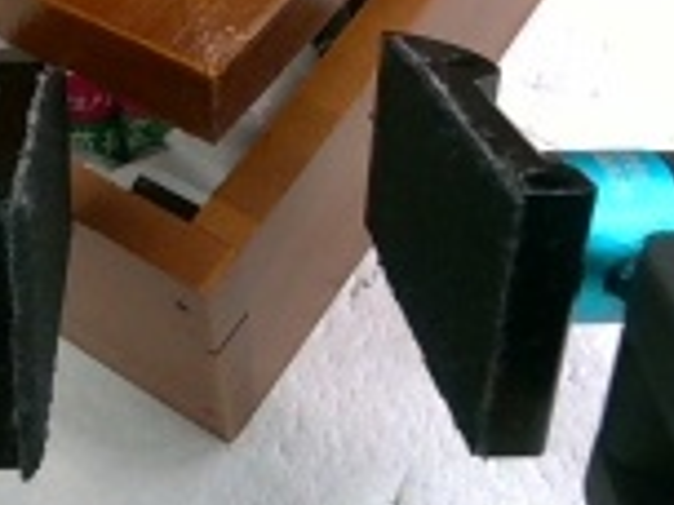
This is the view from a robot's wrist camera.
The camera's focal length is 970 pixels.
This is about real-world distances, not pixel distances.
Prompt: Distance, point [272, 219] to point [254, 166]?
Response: 0.6 cm.

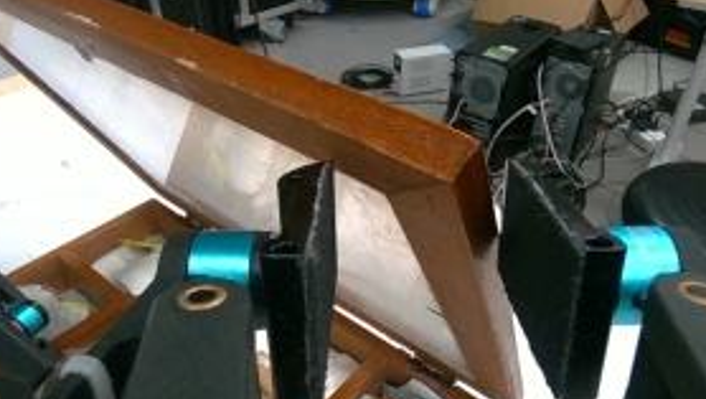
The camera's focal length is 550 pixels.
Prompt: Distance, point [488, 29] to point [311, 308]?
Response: 278.3 cm.

